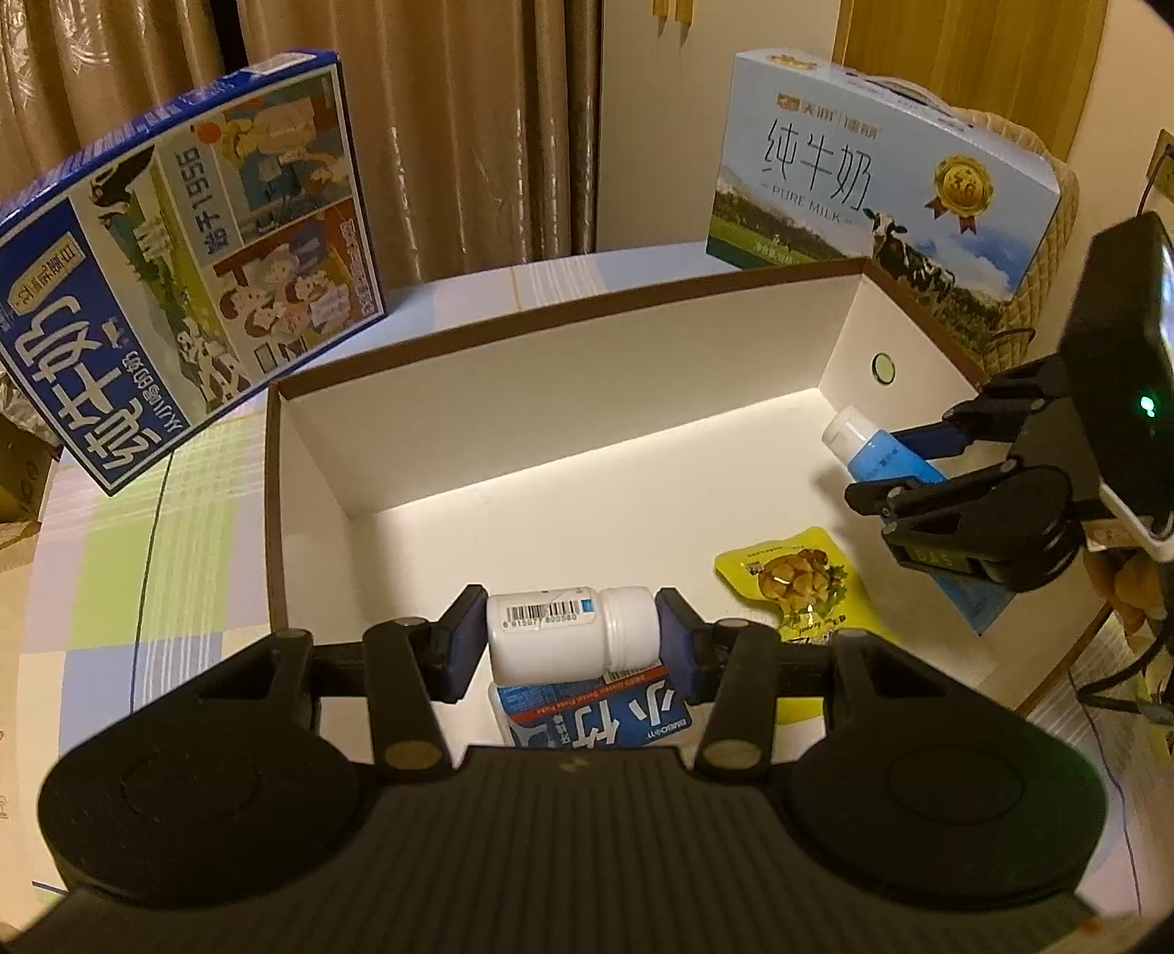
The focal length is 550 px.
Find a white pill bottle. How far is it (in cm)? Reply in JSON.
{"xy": [573, 635], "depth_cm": 13.0}
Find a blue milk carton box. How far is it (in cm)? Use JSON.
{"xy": [184, 257], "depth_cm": 26.2}
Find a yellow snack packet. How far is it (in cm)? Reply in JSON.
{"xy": [797, 580], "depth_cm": 26.6}
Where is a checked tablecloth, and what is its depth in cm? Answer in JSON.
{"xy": [147, 588], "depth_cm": 27.1}
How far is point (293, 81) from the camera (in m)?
0.24
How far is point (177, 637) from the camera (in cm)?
25.5
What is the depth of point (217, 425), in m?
0.35
